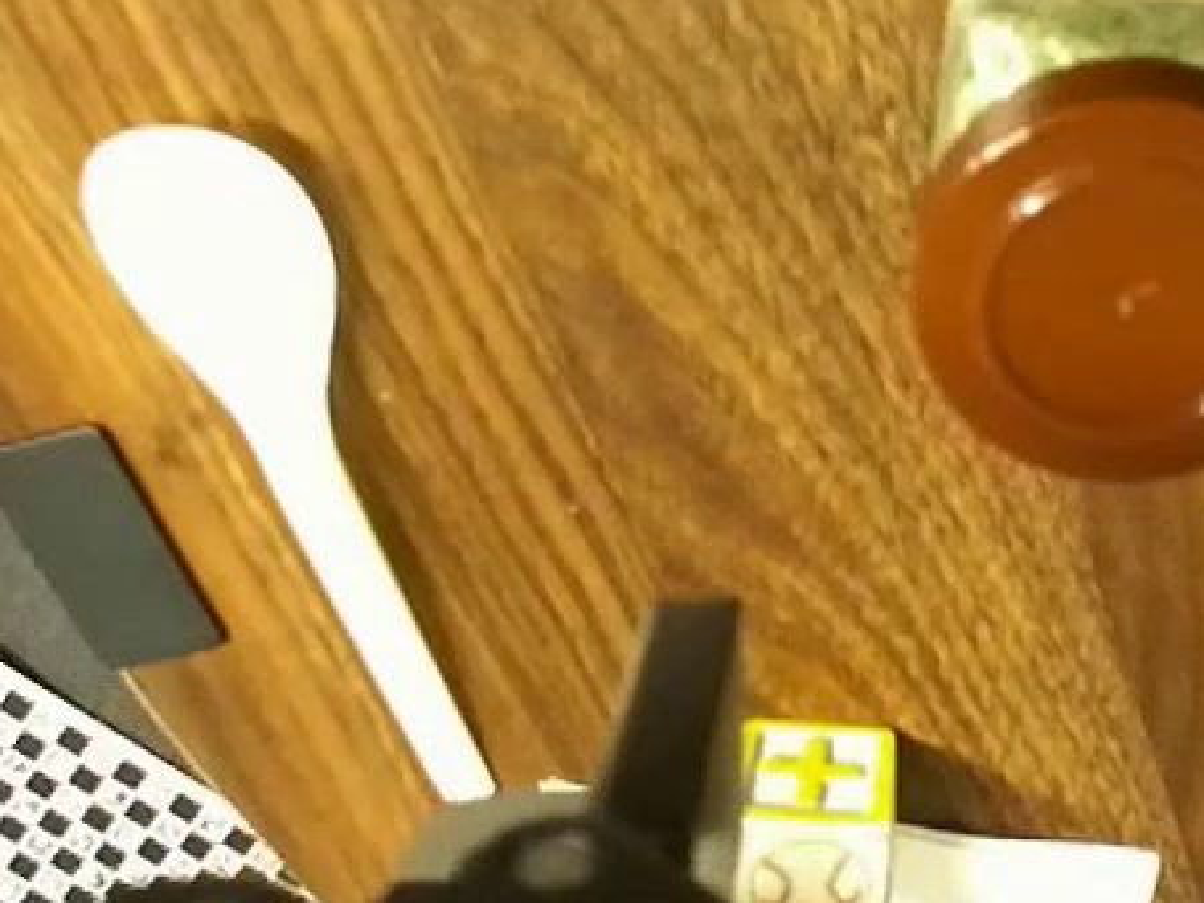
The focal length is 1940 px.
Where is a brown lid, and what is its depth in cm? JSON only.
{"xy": [1133, 271], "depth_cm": 19.1}
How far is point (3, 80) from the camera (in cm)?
31.0
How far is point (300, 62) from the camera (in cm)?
30.5
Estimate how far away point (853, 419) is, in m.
0.335
